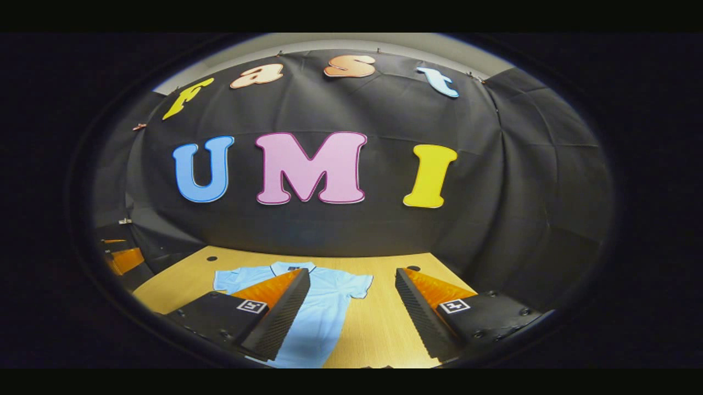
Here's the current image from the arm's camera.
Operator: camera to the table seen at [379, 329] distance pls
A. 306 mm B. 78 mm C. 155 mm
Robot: A
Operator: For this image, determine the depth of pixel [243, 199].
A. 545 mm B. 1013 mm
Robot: A
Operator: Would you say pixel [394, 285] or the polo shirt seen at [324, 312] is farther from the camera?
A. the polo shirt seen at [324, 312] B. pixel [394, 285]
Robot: B
